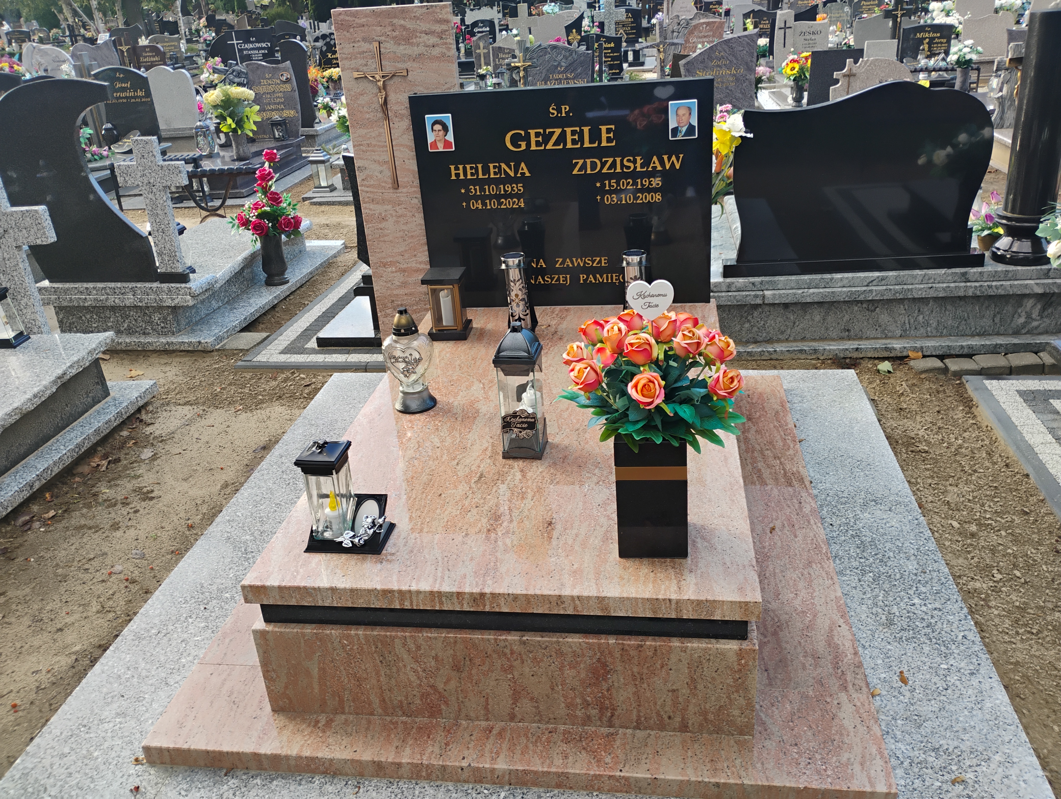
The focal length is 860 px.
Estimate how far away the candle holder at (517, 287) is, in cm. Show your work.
Opposite edges: (512, 252), (528, 329)
Actual size ~ 26.3 cm
Apparent size = sqrt((528 - 512)**2 + (329 - 252)**2) = 79 px
Depth = focal length * actual size / apparent size = 860 * 26.3 / 79 = 286.3 cm
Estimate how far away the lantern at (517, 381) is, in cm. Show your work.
Opposite edges: (515, 321), (523, 457)
Actual size ~ 33.0 cm
Apparent size = sqrt((523 - 515)**2 + (457 - 321)**2) = 136 px
Depth = focal length * actual size / apparent size = 860 * 33.0 / 136 = 208.7 cm
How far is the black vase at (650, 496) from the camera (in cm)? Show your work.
Opposite edges: (650, 442), (650, 557)
Actual size ~ 24.1 cm
Apparent size = 557 - 442 = 115 px
Depth = focal length * actual size / apparent size = 860 * 24.1 / 115 = 180.2 cm
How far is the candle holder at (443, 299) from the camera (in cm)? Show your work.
Opposite edges: (441, 267), (451, 340)
Actual size ~ 24.5 cm
Apparent size = sqrt((451 - 441)**2 + (340 - 267)**2) = 74 px
Depth = focal length * actual size / apparent size = 860 * 24.5 / 74 = 284.7 cm
